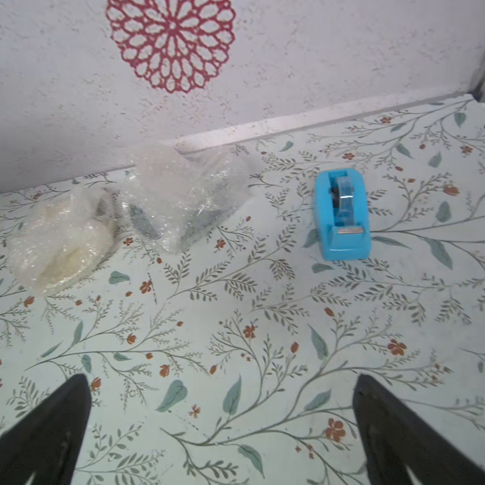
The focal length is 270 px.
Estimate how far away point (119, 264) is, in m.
0.378
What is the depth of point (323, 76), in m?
0.424
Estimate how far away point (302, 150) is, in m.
0.420
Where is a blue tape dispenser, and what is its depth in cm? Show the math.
Position in the image: (340, 186)
Opposite edges: (315, 217), (367, 212)
Apparent size = √((367 − 315)² + (217 − 212)²) = 52 px
Real size ≈ 5.7 cm
Depth = focal length × real size ÷ apparent size = 270 × 5.7 ÷ 52 = 29.6 cm
